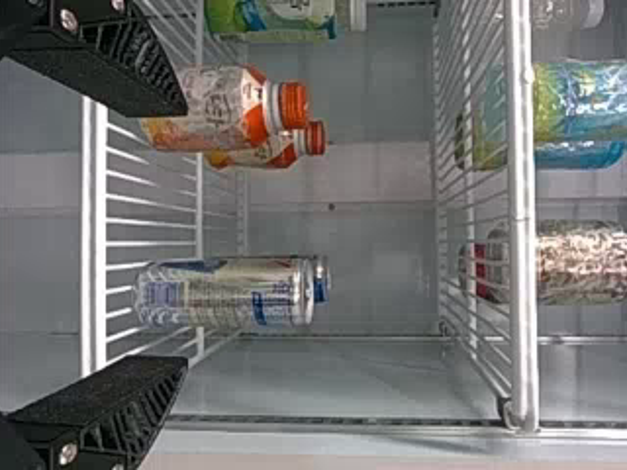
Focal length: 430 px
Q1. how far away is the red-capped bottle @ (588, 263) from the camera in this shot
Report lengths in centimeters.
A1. 28.9cm

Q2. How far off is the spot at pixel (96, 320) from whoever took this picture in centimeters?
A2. 29.5cm

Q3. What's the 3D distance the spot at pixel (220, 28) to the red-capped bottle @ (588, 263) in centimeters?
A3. 43.6cm

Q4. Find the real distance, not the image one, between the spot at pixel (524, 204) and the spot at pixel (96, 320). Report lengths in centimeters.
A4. 28.7cm

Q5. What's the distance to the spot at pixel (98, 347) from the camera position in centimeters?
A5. 29.7cm

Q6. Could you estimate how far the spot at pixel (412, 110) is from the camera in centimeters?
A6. 59.7cm

